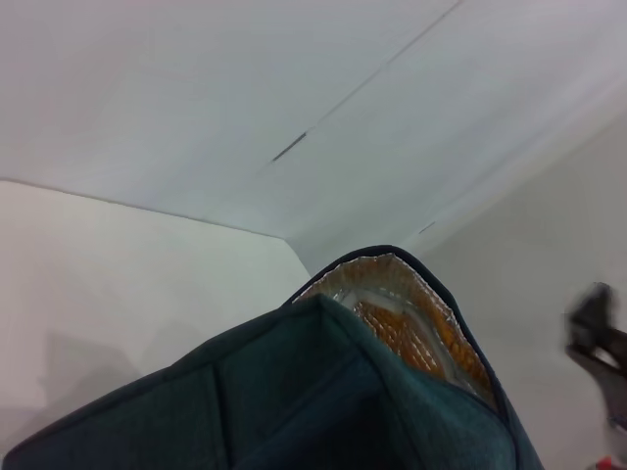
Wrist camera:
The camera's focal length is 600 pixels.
As far as I can tell, the point at x=51, y=177 is 429 mm from the camera.
The point at x=330, y=160 appears at a camera distance of 654 mm.
The estimated depth of the point at x=502, y=243 from the camera is 1465 mm.
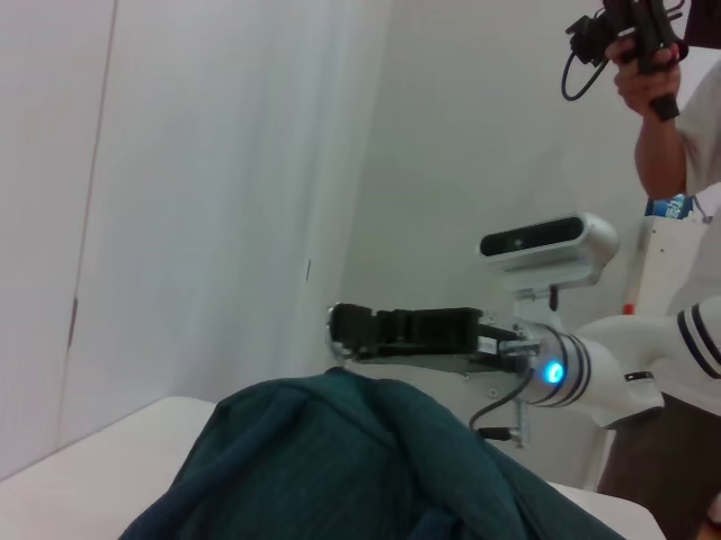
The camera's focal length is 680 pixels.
As far as I can tell, the point at x=287, y=80 is 960 mm from the camera.
The point at x=482, y=281 appears at a camera distance of 1545 mm.
The estimated depth of the point at x=285, y=46 from the camera is 931 mm.
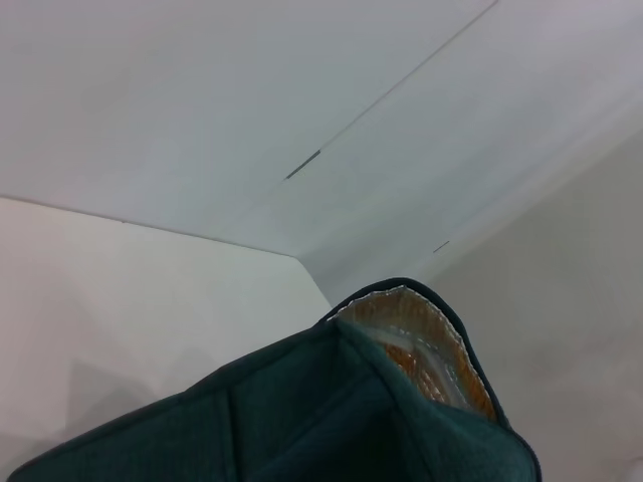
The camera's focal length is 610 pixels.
As far as I can tell, the point at x=506, y=271 is 1473 mm from the camera.
The point at x=472, y=225 appears at a camera distance of 1230 mm.
The estimated depth of the point at x=561, y=229 from the camera is 1440 mm.
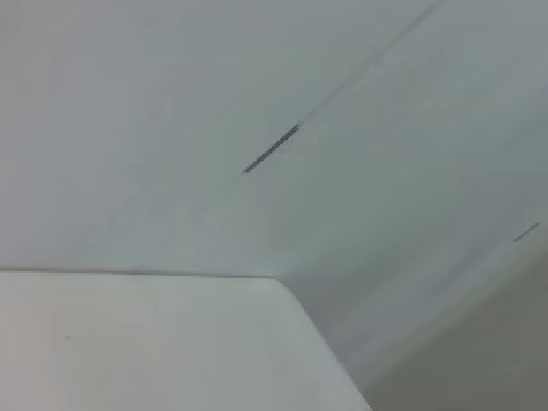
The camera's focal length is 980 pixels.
As far as I can tell, the point at x=376, y=42 is 518 mm from the camera.
The point at x=248, y=268 appears at a camera distance of 739 mm.
The estimated depth of the point at x=166, y=305 from the camera is 644 mm.
